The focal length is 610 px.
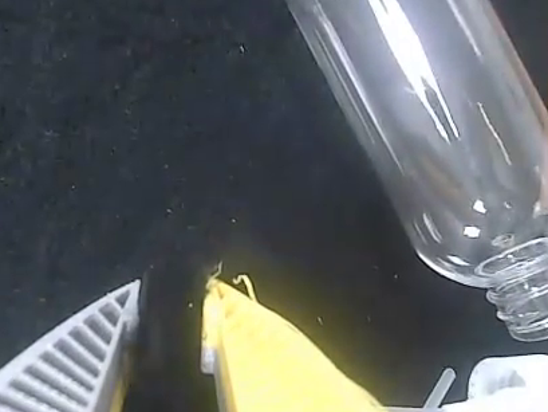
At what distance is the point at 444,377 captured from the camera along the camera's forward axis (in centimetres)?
17.1

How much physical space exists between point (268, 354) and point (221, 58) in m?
0.091

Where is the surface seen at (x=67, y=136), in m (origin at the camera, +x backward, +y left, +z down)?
(-0.152, 0.053, -0.018)

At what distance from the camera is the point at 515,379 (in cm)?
16.2

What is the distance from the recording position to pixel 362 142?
0.527ft

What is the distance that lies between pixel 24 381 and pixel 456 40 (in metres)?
0.120

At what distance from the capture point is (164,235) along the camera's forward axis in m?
0.155

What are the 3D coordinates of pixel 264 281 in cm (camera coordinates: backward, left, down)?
(-16.1, 0.3, 2.0)

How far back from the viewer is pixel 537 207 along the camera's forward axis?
151 millimetres

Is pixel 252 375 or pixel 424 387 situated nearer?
pixel 252 375

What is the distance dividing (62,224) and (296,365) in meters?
0.073

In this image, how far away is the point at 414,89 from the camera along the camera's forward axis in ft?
0.486

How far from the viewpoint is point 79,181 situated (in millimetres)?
150

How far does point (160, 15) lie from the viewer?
0.166 meters

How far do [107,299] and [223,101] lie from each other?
2.76 inches

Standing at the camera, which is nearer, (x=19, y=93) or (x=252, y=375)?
(x=252, y=375)

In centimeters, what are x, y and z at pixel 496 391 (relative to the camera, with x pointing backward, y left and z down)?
(-16.2, -5.6, 4.7)

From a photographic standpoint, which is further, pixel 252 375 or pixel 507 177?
pixel 507 177

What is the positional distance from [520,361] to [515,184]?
0.159ft

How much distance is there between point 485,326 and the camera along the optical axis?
0.178 m
